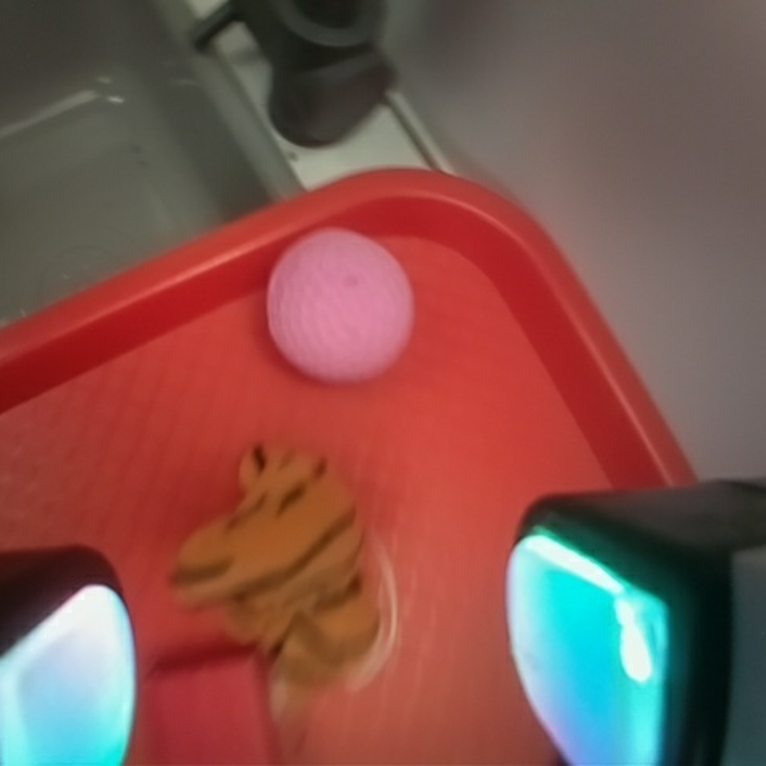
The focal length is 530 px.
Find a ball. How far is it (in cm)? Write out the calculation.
Pixel: (340, 294)
Endpoints: (341, 230), (341, 382)
Apparent size = 382 - 230 = 152 px
True size ≈ 3.9 cm
Depth = focal length × true size / apparent size = 530 × 3.9 / 152 = 13.6 cm
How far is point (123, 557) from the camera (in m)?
0.14
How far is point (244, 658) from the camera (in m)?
0.13
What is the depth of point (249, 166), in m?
0.18
